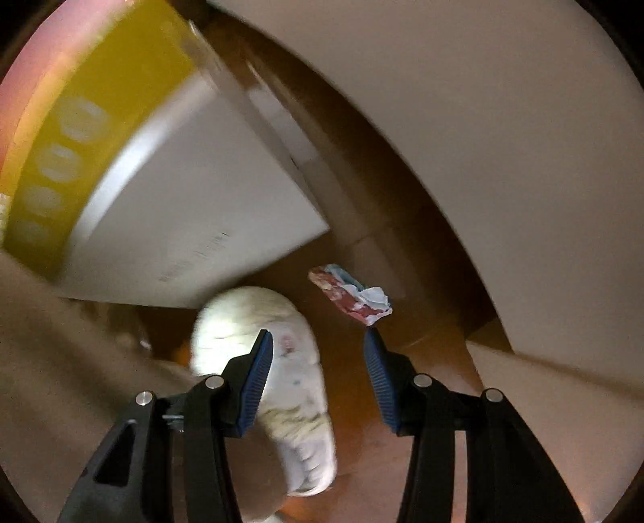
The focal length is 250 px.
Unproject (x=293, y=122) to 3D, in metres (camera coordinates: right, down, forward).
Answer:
(-0.035, -0.195, 0.278)

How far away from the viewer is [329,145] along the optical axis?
0.271 meters

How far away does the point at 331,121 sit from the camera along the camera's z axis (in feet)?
0.883

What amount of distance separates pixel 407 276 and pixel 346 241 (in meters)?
0.075

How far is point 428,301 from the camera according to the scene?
241mm

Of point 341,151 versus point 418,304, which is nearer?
point 418,304

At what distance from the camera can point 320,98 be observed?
0.268 metres

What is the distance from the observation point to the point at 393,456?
0.239m

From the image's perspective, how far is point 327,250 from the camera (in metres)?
0.268

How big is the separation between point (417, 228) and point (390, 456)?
0.918ft

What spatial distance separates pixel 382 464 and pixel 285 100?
49.8 centimetres

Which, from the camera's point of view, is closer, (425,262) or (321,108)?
(425,262)

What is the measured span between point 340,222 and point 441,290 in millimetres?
131

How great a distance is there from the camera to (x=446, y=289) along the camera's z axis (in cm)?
23.7

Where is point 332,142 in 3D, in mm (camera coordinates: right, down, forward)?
(15, -158, 271)

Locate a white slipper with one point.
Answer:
(278,363)

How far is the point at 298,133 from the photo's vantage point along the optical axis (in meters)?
0.279
